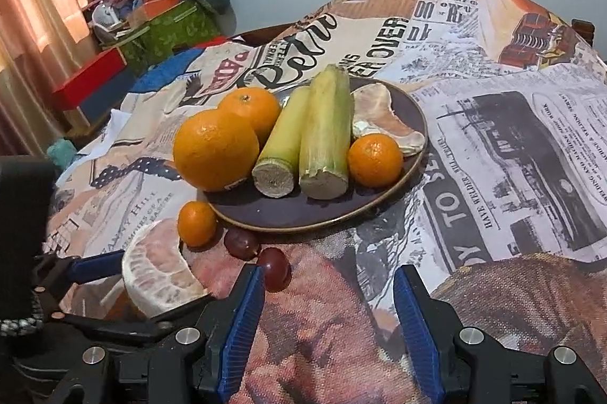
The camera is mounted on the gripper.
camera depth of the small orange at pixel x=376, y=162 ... 20.9 cm
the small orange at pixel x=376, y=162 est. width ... 3.6 cm
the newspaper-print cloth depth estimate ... 18.6 cm
